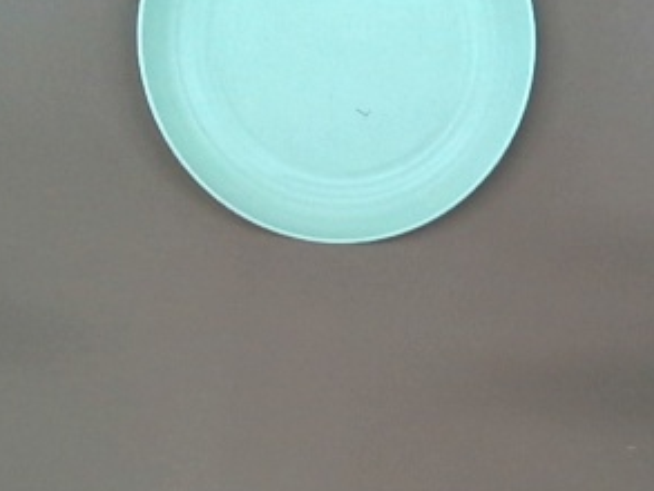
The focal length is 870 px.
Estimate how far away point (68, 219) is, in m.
0.542
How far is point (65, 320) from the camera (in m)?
0.561
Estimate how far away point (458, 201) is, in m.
0.524
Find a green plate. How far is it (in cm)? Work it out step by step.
Pixel: (338, 41)
Edge pixels: (139, 37), (534, 37)
Span in pixels = 534 - 139 = 395 px
Physical span ≈ 22.5 cm
Distance from the camera = focal length · physical span / span in pixels = 870 · 22.5 / 395 = 49.6 cm
